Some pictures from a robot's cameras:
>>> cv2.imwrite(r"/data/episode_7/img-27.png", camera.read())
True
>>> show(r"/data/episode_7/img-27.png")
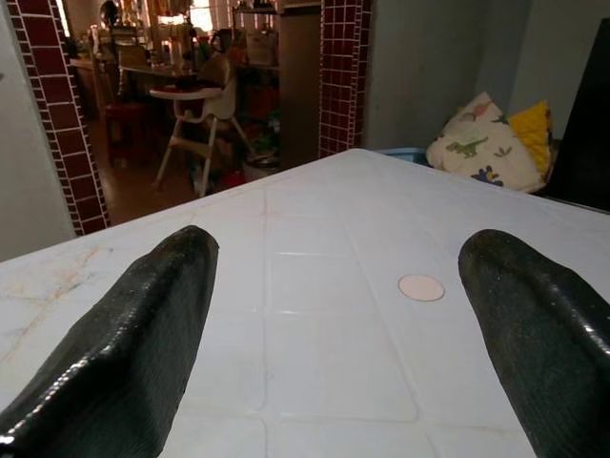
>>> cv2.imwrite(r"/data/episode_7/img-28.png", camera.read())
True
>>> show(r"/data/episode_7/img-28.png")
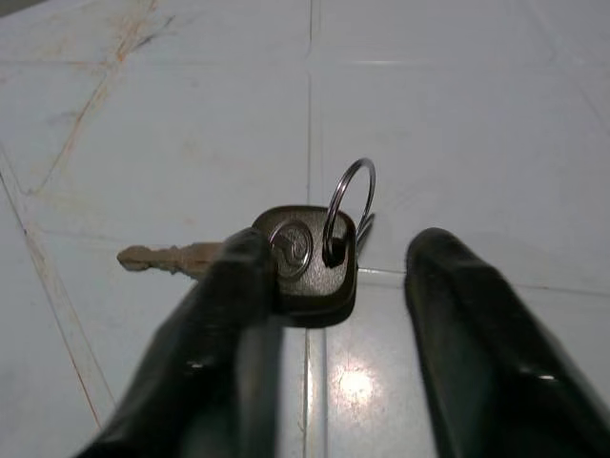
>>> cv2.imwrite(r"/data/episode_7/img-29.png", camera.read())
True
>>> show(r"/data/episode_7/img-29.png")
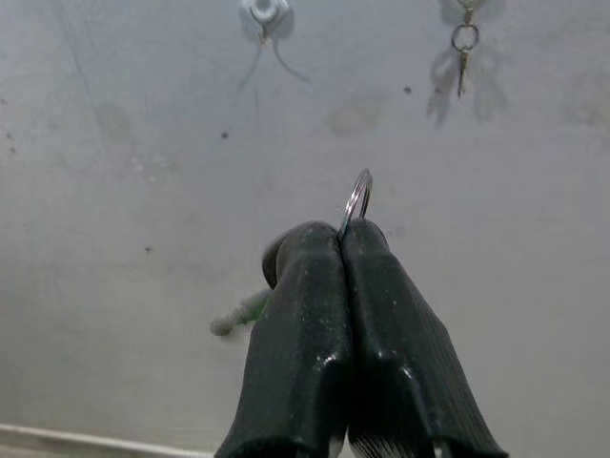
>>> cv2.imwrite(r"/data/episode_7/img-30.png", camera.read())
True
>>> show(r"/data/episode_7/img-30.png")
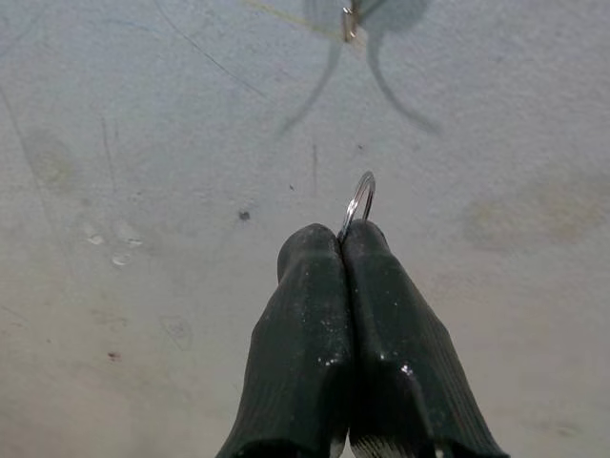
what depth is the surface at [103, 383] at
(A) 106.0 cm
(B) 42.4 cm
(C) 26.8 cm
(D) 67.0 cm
B
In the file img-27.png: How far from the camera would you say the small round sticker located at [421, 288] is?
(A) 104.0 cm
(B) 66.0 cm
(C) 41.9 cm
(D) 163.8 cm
C
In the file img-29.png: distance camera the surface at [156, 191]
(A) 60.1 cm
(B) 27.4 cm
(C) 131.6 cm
A
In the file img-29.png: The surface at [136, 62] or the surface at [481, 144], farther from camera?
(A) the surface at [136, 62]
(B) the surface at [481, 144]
A
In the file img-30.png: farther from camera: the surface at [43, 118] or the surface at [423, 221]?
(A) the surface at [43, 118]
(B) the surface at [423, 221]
A
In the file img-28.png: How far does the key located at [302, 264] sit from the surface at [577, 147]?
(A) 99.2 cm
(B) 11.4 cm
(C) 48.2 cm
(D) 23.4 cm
B
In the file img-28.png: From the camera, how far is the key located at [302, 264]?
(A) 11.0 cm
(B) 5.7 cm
A
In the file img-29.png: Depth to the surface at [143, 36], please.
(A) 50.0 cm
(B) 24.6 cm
A
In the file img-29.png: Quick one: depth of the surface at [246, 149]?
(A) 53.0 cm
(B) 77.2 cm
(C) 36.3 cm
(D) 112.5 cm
A
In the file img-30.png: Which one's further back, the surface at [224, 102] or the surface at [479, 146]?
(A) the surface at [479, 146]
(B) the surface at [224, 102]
B
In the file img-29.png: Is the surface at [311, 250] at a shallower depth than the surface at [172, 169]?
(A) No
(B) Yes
B
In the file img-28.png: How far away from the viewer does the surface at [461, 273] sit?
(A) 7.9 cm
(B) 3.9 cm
A
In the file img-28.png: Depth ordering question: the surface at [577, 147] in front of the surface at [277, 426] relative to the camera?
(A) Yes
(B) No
B
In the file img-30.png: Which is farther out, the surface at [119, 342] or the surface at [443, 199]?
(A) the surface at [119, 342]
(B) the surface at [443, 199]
A
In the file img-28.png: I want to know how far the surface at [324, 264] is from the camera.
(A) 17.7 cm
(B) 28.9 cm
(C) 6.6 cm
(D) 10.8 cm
D
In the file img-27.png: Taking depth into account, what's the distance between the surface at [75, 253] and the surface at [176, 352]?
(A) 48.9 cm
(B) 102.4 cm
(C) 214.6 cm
A
